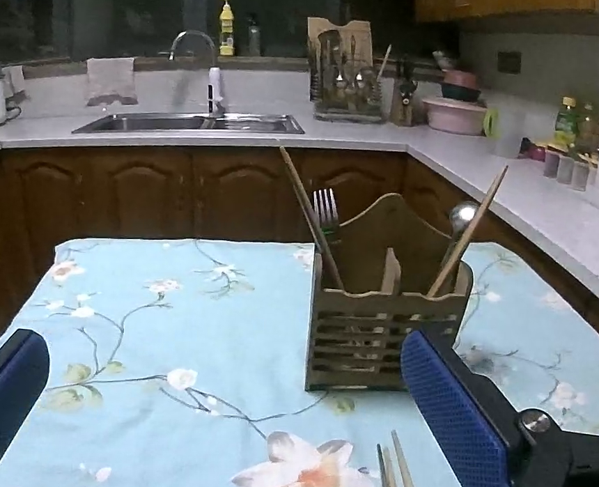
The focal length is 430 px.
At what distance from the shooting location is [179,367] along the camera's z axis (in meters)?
0.42

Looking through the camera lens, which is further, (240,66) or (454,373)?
(240,66)

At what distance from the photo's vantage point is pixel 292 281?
2.022 ft

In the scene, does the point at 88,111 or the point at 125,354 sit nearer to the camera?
the point at 125,354

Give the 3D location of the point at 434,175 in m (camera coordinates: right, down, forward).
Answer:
(0.398, -0.189, 1.199)

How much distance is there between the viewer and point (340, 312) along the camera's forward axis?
38.0cm

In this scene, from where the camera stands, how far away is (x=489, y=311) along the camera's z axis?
56.4 centimetres

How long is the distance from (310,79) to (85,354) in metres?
1.47

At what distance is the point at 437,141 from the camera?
1491 millimetres

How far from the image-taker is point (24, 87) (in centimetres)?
163.0

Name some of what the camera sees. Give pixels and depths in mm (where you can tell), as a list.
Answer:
- spoon [463, 214]: 416 mm
- wooden utensil holder [389, 322]: 385 mm
- floral blue tablecloth [173, 378]: 409 mm
- fork [327, 207]: 423 mm
- sink [190, 124]

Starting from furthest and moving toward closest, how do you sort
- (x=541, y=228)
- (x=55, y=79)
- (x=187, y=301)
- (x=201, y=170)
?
1. (x=55, y=79)
2. (x=201, y=170)
3. (x=541, y=228)
4. (x=187, y=301)

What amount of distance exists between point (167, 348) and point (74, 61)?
1.77 m

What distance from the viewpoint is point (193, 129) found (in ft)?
4.63

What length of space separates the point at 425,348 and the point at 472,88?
182.4 centimetres

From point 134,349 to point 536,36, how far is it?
1.70 metres

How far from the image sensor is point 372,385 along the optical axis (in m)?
0.42

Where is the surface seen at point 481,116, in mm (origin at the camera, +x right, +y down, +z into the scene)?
(782, -507, 1637)
